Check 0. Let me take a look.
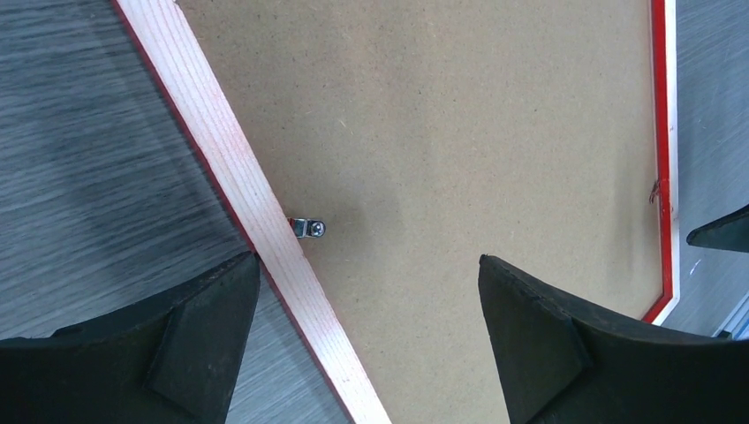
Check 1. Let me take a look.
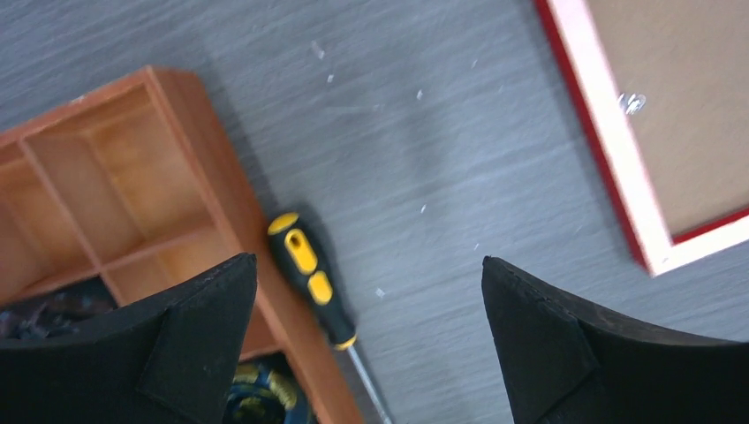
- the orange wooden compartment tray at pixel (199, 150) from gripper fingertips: 0.123 meters
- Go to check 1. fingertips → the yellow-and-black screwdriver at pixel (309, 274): 0.105 meters
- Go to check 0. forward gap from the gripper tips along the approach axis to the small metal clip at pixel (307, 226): 0.016 meters
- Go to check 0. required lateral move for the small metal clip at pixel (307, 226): Left
